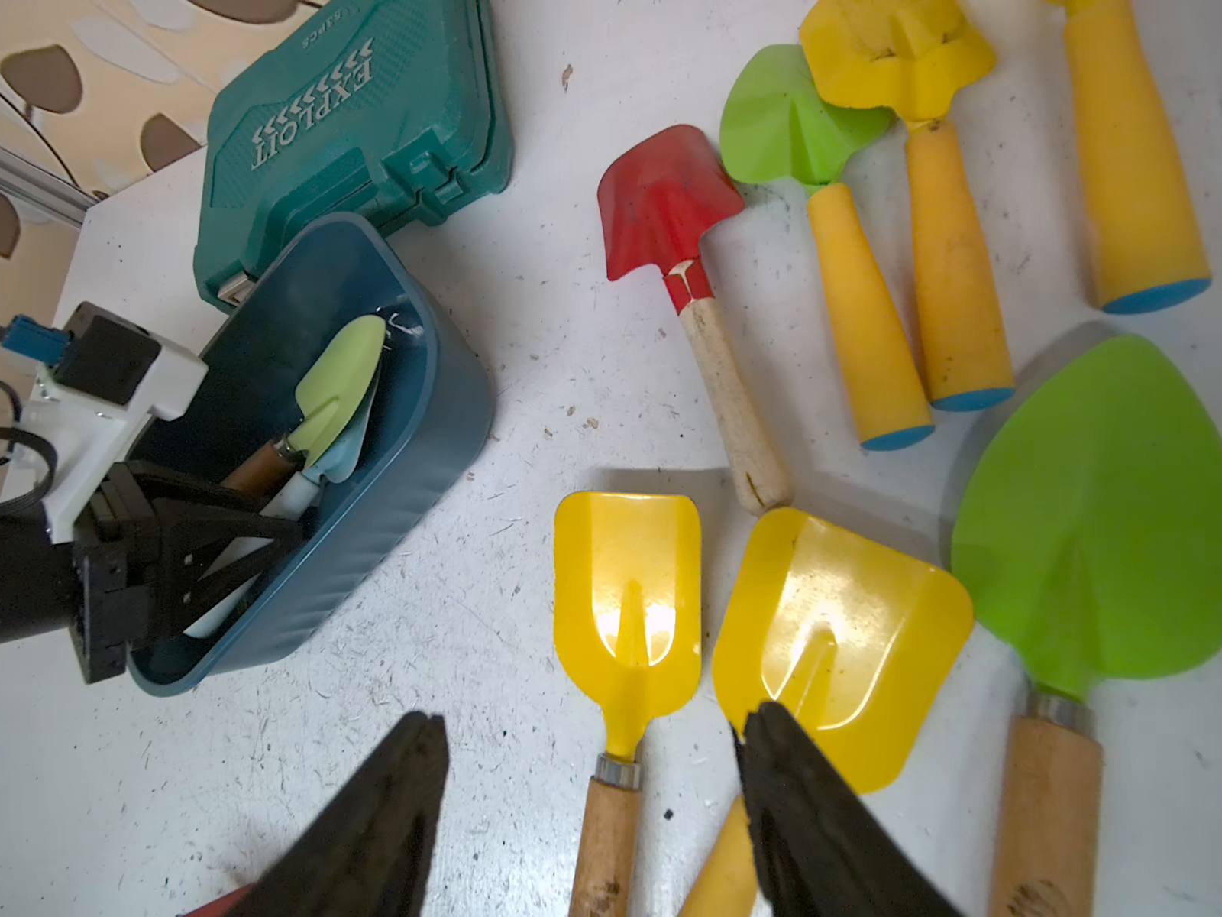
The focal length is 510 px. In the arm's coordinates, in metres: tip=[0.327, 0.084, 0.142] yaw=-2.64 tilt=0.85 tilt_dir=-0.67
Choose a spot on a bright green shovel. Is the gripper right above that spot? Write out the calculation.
Bright green shovel: pixel (1101, 526)
Where the gripper would land: (711, 677)
Error right in the image ≈ 0.129 m
Error up in the image ≈ 0.049 m
Image right, in the arm's axes = (cos(yaw), sin(yaw)) = (cos(-2.64), sin(-2.64)) = (-0.877, -0.481)
Image up, in the arm's axes = (-sin(yaw), cos(yaw)) = (0.481, -0.877)
Move = error right × image right + error up × image up = 0.129 × (-0.877, -0.481) + 0.049 × (0.481, -0.877) = (-0.090, -0.105) m
Goal = tip + move = (0.327, 0.084) + (-0.090, -0.105) = (0.237, -0.021) m
Length of the move = √((-0.090)² + (-0.105)²) = 0.138 m
Lined up (within 0.02 m)? 0.138 ≥ 0.02, so no
